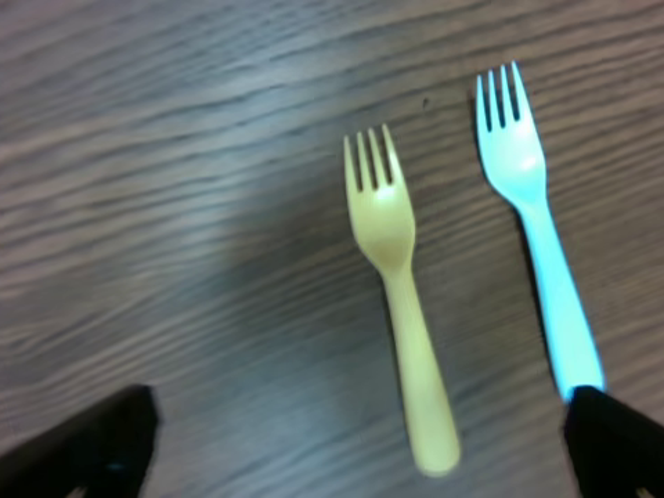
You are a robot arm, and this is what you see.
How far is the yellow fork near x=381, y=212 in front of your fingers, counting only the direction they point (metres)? About 0.098 metres.
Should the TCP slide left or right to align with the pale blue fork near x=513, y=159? Right.
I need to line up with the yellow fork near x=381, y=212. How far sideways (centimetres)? 1.0 centimetres right.
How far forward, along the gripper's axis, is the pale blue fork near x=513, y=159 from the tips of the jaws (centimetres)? About 10.8 centimetres.
